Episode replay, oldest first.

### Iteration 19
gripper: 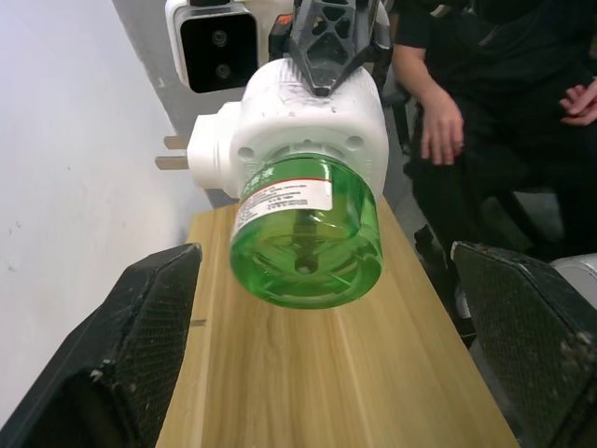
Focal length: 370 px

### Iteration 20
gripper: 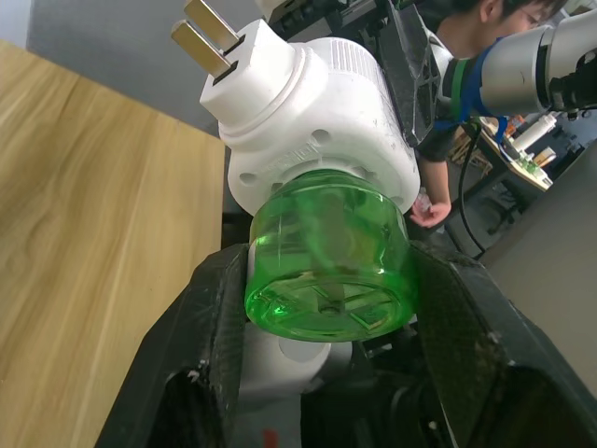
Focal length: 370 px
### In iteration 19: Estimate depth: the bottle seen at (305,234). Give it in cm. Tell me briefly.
9.2 centimeters.

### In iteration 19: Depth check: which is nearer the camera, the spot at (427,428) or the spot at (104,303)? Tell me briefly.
The spot at (104,303).

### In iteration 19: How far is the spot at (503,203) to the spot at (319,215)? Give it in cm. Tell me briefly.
95.3 centimeters

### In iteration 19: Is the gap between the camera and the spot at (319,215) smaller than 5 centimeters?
no

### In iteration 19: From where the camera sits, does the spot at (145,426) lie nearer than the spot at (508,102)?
yes

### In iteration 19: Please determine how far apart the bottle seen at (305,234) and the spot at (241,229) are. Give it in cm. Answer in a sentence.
The distance is about 1.7 centimeters.

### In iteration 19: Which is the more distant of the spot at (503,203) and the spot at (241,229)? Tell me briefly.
Probably the spot at (503,203).

